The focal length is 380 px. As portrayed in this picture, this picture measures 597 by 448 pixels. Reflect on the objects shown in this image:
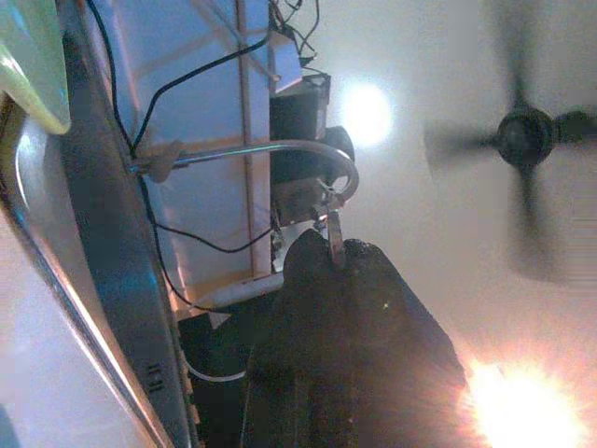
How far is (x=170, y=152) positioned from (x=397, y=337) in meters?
0.519

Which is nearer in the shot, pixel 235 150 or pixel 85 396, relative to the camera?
pixel 85 396

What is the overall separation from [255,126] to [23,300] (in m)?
0.537

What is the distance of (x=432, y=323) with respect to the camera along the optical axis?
70 mm

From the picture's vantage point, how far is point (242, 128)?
634 millimetres

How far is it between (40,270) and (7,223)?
2.0cm

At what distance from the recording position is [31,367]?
0.477 ft

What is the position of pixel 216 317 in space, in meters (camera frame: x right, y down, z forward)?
(-0.149, 0.170, 0.686)

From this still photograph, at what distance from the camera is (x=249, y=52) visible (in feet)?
1.782

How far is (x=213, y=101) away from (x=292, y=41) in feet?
0.493

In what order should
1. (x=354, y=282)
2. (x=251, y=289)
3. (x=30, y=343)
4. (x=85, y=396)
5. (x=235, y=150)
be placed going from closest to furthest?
(x=354, y=282) < (x=30, y=343) < (x=85, y=396) < (x=235, y=150) < (x=251, y=289)

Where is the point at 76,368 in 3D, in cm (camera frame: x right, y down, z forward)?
(-9.3, 6.0, 15.6)

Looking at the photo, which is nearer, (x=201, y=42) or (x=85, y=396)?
(x=85, y=396)

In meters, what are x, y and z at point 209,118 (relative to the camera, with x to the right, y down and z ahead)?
(-0.142, -0.170, 0.597)

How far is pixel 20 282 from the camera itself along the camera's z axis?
119mm

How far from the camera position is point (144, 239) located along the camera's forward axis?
57.6cm

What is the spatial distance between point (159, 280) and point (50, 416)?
0.486m

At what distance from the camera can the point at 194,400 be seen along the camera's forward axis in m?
0.596

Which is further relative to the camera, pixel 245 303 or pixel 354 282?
pixel 245 303

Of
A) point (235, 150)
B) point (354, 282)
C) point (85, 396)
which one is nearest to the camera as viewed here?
point (354, 282)

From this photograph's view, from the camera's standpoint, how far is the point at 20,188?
0.359 ft

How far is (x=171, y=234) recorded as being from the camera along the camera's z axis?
0.706 m

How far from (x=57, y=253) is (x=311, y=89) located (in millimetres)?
717
